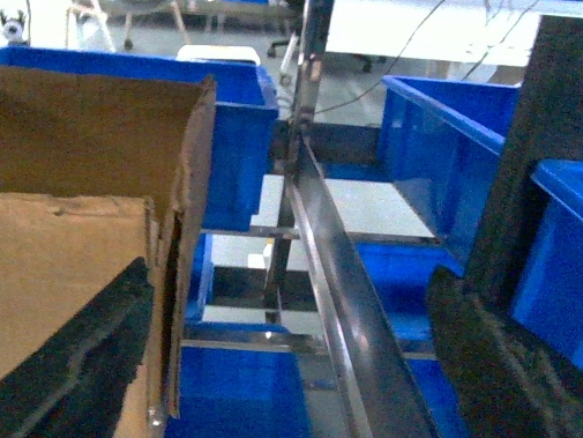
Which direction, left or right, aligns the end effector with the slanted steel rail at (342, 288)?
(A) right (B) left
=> (A)
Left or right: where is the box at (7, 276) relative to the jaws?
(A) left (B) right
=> (A)
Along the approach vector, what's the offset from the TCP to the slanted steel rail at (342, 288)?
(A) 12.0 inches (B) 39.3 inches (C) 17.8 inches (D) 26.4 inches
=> (A)
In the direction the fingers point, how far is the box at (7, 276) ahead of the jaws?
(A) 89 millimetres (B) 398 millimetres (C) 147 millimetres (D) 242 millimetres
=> (A)
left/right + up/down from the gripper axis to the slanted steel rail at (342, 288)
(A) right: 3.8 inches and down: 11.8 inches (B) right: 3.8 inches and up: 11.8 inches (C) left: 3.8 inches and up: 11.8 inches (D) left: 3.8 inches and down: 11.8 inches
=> (A)
